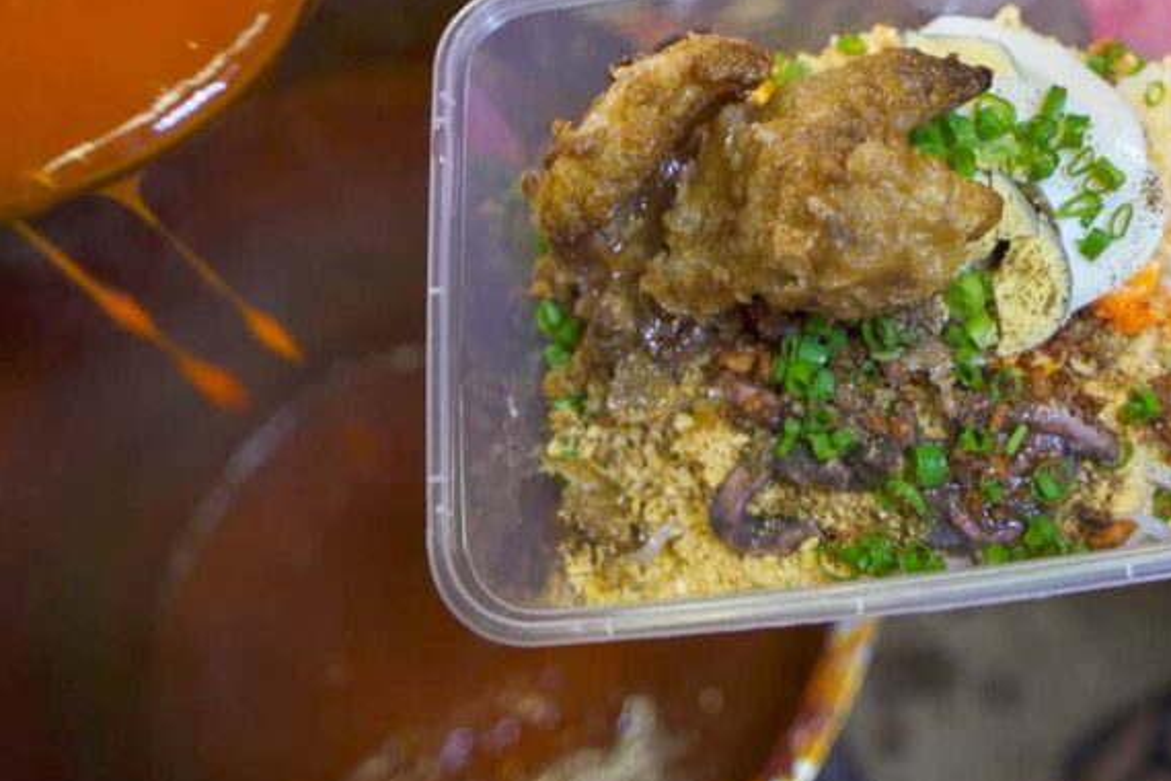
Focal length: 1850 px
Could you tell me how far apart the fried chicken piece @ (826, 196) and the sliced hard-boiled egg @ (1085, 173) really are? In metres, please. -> 0.060 m
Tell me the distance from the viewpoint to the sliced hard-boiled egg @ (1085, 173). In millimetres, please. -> 333 mm
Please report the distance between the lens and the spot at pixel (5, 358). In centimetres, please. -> 43.3 cm
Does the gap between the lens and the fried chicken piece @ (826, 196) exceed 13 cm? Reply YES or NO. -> YES
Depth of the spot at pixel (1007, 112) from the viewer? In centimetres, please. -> 33.3 cm
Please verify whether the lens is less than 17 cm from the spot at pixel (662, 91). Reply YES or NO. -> NO
